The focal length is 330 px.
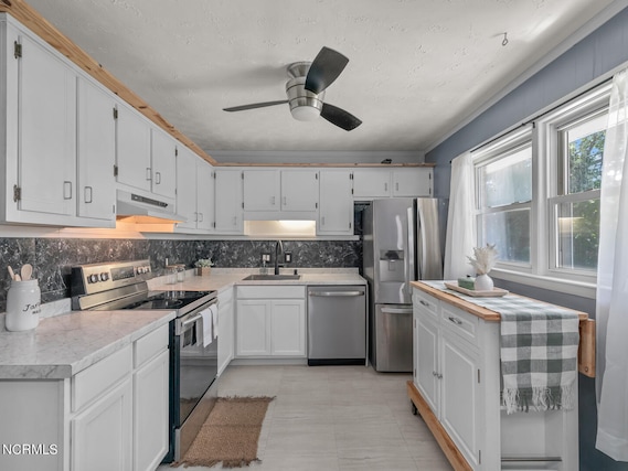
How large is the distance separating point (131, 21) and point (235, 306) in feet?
8.71

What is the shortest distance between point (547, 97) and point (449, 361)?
1.74 m

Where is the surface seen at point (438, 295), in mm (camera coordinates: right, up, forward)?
(793, -380, 2114)

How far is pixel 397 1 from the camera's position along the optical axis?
1600 mm

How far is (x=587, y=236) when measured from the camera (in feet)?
6.34

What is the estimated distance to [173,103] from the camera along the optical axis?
276cm

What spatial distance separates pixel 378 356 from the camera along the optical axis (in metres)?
3.43

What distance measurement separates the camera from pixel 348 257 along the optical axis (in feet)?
14.0

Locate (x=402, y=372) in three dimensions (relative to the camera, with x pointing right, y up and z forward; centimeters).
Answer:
(91, -142, 342)

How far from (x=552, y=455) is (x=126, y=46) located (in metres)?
3.19

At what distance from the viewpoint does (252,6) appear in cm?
162

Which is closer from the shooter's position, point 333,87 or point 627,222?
point 627,222

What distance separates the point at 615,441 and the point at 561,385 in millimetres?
265

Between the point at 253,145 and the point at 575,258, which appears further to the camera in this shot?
the point at 253,145

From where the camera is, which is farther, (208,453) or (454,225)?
(454,225)

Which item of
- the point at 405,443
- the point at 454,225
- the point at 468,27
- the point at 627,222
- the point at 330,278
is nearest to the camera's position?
the point at 627,222

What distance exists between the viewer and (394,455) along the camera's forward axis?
213 cm

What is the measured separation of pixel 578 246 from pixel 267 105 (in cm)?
211

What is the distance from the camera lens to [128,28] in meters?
1.76

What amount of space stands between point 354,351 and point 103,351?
277 centimetres

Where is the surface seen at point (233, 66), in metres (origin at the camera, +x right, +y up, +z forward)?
(-0.54, 1.12, 2.18)

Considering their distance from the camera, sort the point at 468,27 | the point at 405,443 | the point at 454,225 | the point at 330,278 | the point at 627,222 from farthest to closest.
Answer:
the point at 330,278
the point at 454,225
the point at 405,443
the point at 468,27
the point at 627,222

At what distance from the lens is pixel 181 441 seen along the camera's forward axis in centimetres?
203
